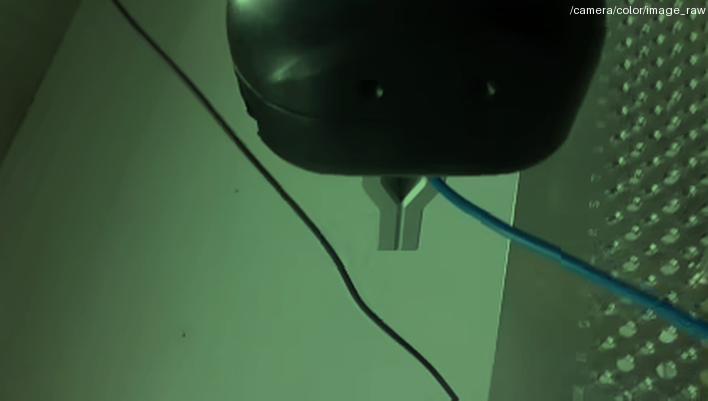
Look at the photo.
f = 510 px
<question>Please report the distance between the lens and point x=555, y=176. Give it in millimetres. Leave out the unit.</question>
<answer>350</answer>
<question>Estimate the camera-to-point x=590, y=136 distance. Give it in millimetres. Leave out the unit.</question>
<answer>352</answer>
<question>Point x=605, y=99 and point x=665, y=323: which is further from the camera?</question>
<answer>point x=605, y=99</answer>
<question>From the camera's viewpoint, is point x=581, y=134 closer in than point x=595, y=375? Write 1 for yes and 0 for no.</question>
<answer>0</answer>
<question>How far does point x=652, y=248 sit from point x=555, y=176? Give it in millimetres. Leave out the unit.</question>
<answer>76</answer>
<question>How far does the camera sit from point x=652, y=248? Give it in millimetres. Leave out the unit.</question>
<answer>307</answer>
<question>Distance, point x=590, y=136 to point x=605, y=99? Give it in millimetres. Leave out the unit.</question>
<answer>31</answer>
